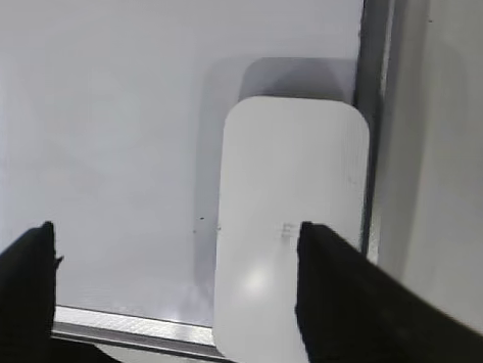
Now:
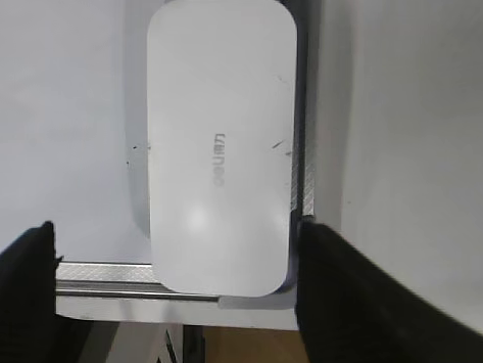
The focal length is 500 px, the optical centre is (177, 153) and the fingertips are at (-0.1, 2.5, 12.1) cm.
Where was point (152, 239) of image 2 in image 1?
[215, 307]
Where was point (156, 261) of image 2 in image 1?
[217, 327]
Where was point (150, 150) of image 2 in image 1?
[220, 231]
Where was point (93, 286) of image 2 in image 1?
[151, 341]
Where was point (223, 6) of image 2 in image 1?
[297, 107]
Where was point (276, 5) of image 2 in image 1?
[350, 110]
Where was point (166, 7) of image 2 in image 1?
[244, 103]
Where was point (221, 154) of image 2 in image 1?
[287, 243]
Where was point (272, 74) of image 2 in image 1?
[341, 174]
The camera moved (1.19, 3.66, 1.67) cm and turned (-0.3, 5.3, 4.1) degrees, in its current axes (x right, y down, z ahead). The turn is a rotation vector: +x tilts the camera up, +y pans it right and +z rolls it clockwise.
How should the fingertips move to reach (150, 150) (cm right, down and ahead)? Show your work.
Match in image 1: (220, 231)
Lens distortion: small
With the camera's turn undone = (220, 231) rotated by (0.3, -5.3, -4.1) degrees = (179, 226)
Parallax in y = 226 - 150 = 76 px
Pixels from centre = 226 - 153 = 73 px
Depth = (focal length · move down - pixels from centre · move ahead) / parallax = (500 · 3.66 - 73 · 1.67) / 76 = (1830 - 121.91) / 76 = 1708.09 / 76 = 22.5 cm
Right of the camera = (x - centre x) · depth / focal length = (150 - 177) · 22.5 / 500 = -1.2 cm
Down from the camera = (y - centre y) · depth / focal length = (150 - 153) · 22.5 / 500 = -0.1 cm
From the fingertips = (right, down, depth) - fingertips = (-1.2, -0.1, 22.5) - (-0.1, 2.5, 12.1) = (-1.1, -2.6, 10.4) cm
Between the fingers? no
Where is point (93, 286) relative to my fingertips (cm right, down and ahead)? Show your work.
Match in image 1: (151, 341)
Lens distortion: small
With the camera's turn undone = (151, 341) rotated by (0.3, -5.3, -4.1) degrees = (118, 343)
Parallax in y = 343 - 286 = 57 px
Pixels from centre = 343 - 153 = 190 px
Depth = (focal length · move down - pixels from centre · move ahead) / parallax = (500 · 3.66 - 190 · 1.67) / 57 = (1830 - 317.3) / 57 = 1512.7 / 57 = 26.5 cm
Right of the camera = (x - centre x) · depth / focal length = (93 - 177) · 26.5 / 500 = -4.5 cm
Down from the camera = (y - centre y) · depth / focal length = (286 - 153) · 26.5 / 500 = 7.0 cm
From the fingertips = (right, down, depth) - fingertips = (-4.5, 7.0, 26.5) - (-0.1, 2.5, 12.1) = (-4.4, 4.5, 14.4) cm
Between the fingers? no
